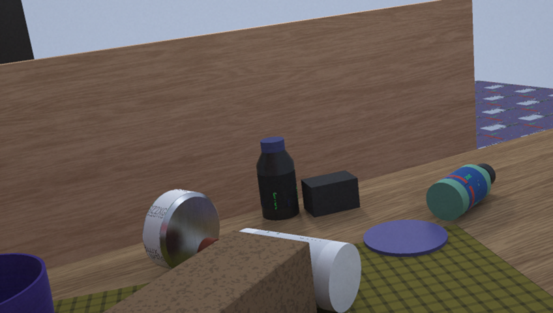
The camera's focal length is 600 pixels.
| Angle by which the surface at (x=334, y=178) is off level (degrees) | 1 |
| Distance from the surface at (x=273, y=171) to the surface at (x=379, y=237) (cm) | 15.7 |
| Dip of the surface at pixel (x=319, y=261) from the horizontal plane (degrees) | 40 |
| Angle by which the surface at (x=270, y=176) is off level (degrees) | 89 |
